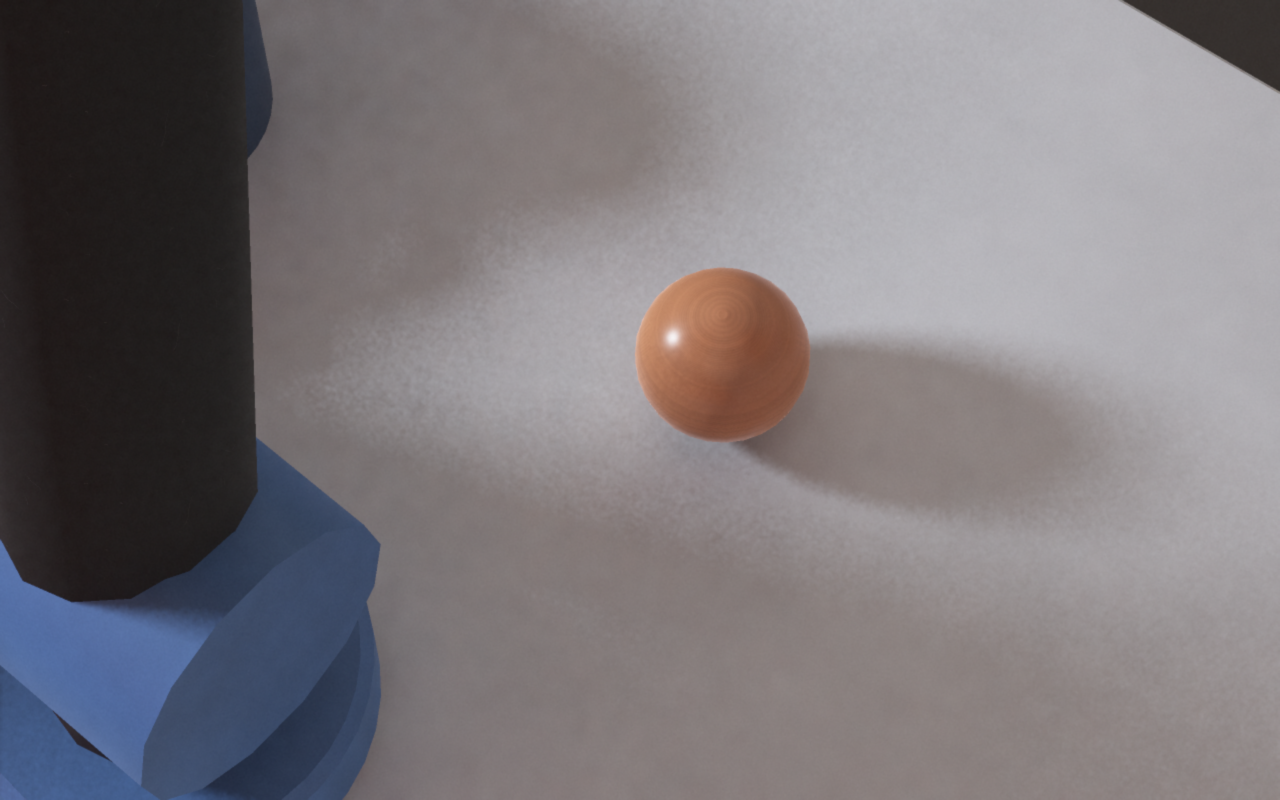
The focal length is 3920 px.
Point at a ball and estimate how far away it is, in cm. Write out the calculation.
Location: (722, 355)
Edge pixels: (716, 441), (728, 268)
Apparent size = sqrt((728 - 716)**2 + (441 - 268)**2) = 173 px
Actual size ~ 5.5 cm
Distance from the camera = focal length * actual size / apparent size = 3920 * 5.5 / 173 = 124.6 cm
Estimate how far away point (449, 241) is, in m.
1.32
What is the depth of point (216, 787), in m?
1.20
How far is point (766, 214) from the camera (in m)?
1.32
